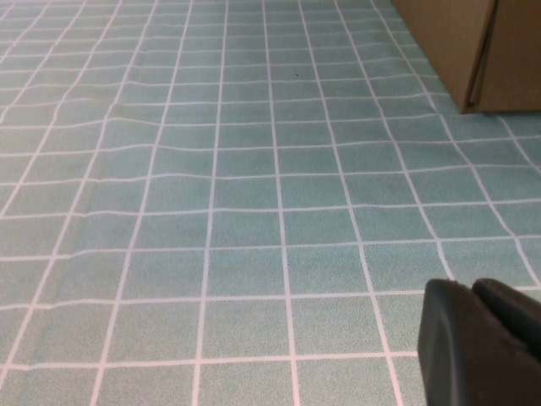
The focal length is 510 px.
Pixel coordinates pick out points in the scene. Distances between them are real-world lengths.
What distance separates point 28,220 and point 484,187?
320 mm

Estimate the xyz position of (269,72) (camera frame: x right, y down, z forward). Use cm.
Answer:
(0.4, -14.0, 52.0)

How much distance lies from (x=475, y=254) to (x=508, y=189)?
3.06 inches

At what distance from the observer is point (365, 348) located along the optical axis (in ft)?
0.876

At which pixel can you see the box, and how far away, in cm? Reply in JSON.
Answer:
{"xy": [461, 46], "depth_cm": 44.9}

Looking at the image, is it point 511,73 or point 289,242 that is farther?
point 511,73

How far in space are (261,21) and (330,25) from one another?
0.277 feet

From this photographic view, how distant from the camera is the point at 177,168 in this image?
392 mm

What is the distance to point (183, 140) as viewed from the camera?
423 millimetres

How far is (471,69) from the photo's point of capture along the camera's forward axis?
0.427m

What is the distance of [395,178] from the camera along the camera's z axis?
0.380 metres

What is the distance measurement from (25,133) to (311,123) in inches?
9.53

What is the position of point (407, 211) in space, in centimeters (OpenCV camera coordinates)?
(9.7, 0.1, 35.1)

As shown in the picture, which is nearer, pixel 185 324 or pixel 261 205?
pixel 185 324

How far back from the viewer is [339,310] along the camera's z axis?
28.6cm

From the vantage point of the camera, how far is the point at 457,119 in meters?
0.444

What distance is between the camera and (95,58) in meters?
0.549

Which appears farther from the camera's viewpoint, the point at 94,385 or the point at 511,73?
the point at 511,73
